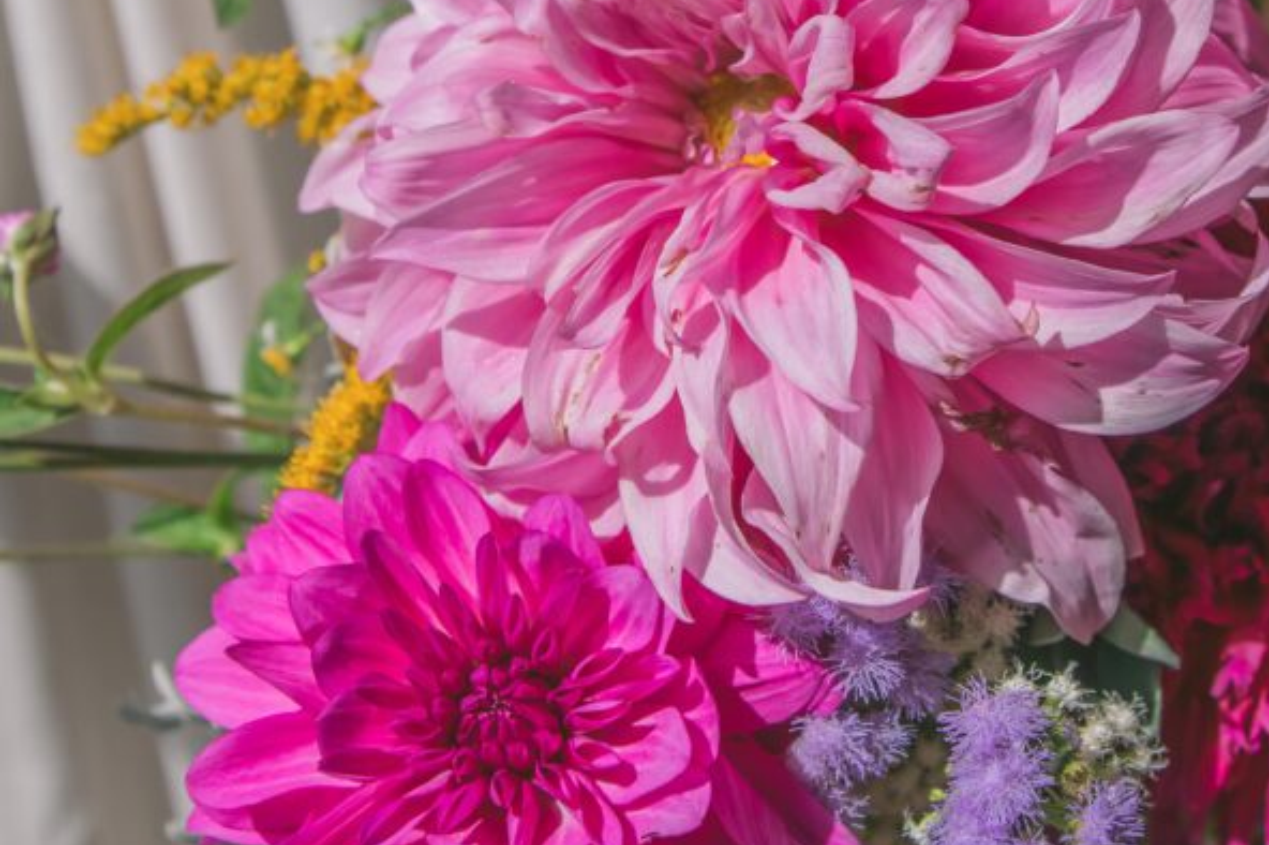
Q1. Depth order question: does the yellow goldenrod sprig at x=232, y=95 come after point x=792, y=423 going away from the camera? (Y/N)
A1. Y

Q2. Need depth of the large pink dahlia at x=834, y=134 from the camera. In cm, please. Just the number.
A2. 44.9

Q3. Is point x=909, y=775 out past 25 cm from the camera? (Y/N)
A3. Y

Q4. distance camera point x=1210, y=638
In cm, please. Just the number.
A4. 49.5

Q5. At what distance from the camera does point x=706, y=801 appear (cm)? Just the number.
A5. 44.5

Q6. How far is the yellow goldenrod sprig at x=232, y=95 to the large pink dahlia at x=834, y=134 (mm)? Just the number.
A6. 190

